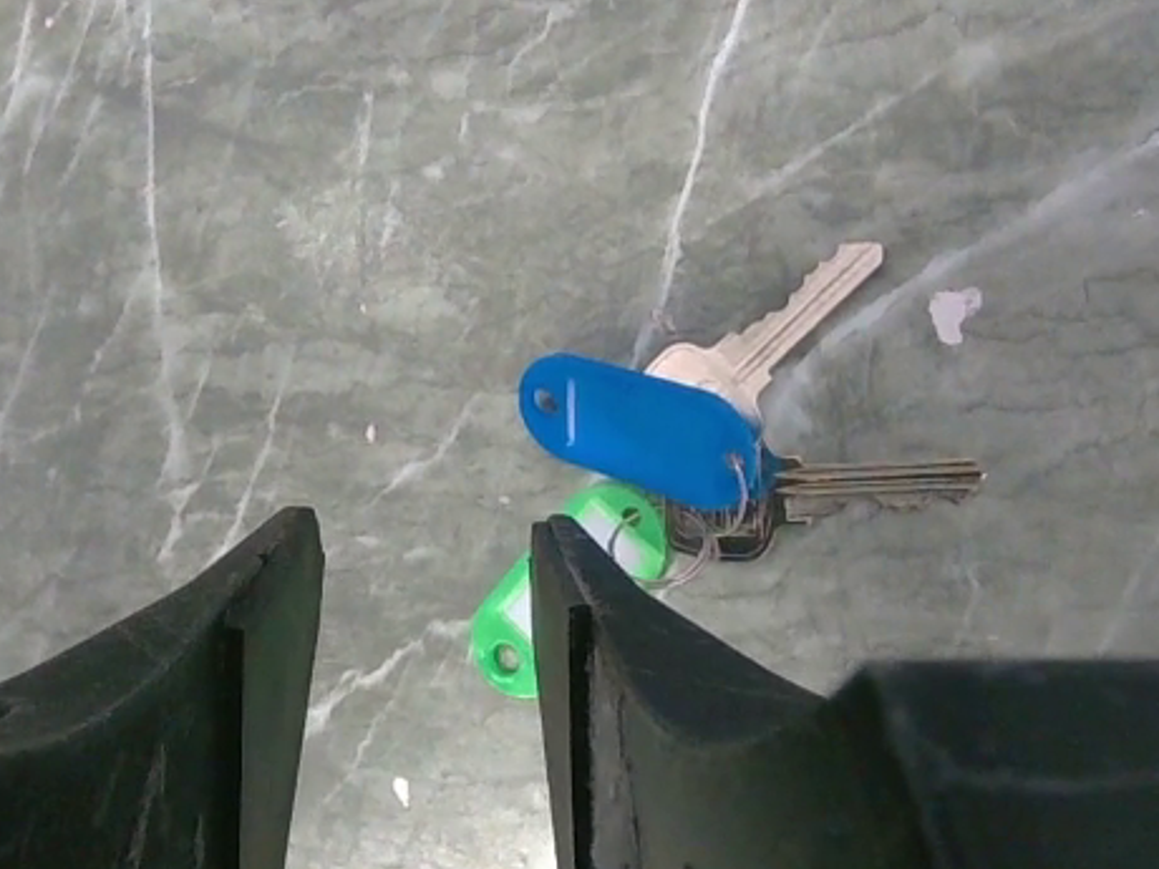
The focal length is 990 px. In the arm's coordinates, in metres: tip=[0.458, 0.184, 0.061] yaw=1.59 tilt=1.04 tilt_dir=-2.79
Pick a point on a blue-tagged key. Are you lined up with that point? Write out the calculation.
Blue-tagged key: at (676, 442)
Spot straight below the gripper: (571, 514)
Gap right in the image ≈ 0.024 m
Gap up in the image ≈ 0.014 m
Image right, in the arm's axes = (cos(yaw), sin(yaw)) = (cos(1.59), sin(1.59)) = (-0.019, 1.000)
Image up, in the arm's axes = (-sin(yaw), cos(yaw)) = (-1.000, -0.019)
Move = gap right · image right + gap up · image up = 0.024 · (-0.019, 1.000) + 0.014 · (-1.000, -0.019) = (-0.014, 0.024) m
Target = tip + move = (0.458, 0.184) + (-0.014, 0.024) = (0.444, 0.208) m
Distance to move = √((-0.014)² + 0.024²) = 0.028 m
Lined up (within 0.02 m)? 0.028 ≥ 0.02, so no
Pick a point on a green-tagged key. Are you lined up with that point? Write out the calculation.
Green-tagged key: at (621, 517)
Spot straight below the gripper: (571, 514)
Gap right in the image ≈ 0.011 m
Gap up in the image ≈ 0.000 m
Image right, in the arm's axes = (cos(yaw), sin(yaw)) = (cos(1.59), sin(1.59)) = (-0.019, 1.000)
Image up, in the arm's axes = (-sin(yaw), cos(yaw)) = (-1.000, -0.019)
Move = gap right · image right + gap up · image up = 0.011 · (-0.019, 1.000) + 0.000 · (-1.000, -0.019) = (0.000, 0.011) m
Target = tip + move = (0.458, 0.184) + (0.000, 0.011) = (0.458, 0.195) m
Distance to move = √(0.000² + 0.011²) = 0.011 m
Lined up (within 0.02 m)? 0.011 < 0.02, so yes
